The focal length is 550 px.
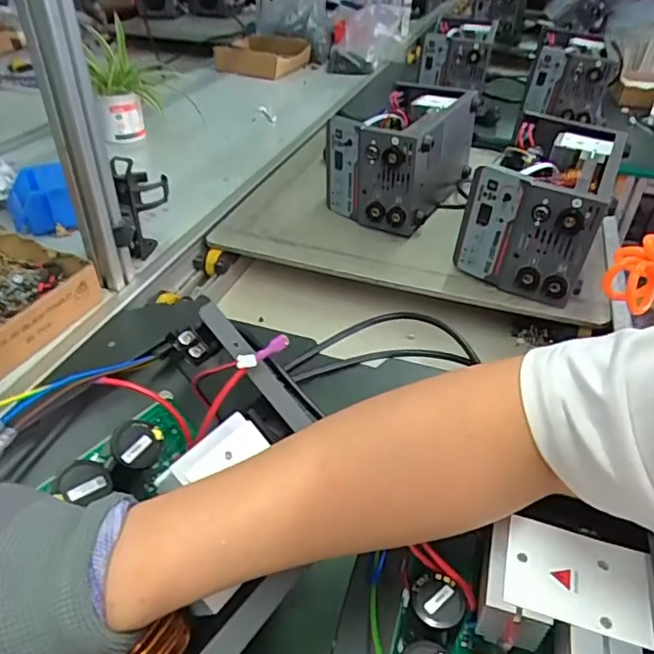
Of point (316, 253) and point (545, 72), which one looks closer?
point (316, 253)

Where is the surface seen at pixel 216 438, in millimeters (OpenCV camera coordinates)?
(-65, 66, 323)

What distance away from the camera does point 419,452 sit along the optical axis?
0.853ft

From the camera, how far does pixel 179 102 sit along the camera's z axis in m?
1.165

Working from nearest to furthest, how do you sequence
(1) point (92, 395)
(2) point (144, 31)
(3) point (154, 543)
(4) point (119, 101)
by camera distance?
(3) point (154, 543), (1) point (92, 395), (4) point (119, 101), (2) point (144, 31)

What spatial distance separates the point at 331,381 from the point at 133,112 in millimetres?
806

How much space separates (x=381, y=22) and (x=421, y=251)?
1.031 metres

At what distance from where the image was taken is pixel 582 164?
2.565 feet

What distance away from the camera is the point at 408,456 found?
0.852 ft

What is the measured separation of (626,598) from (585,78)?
1.359 m

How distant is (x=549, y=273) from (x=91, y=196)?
0.580 m

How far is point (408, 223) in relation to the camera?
0.865m

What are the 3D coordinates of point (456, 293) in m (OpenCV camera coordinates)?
(0.182, -0.047, 0.769)

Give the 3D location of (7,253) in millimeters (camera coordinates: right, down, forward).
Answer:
(-431, -100, 743)

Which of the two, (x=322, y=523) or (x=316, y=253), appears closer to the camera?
(x=322, y=523)

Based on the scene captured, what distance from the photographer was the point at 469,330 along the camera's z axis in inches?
31.76

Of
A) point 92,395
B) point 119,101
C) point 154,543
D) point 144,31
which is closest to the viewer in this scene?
point 154,543

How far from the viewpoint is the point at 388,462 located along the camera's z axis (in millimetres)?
259

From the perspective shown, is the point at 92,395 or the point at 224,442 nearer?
the point at 224,442

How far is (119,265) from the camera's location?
28.38 inches

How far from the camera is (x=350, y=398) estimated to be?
60.4 cm

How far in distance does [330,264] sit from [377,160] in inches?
6.74

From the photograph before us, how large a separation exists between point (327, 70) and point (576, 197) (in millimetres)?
1194
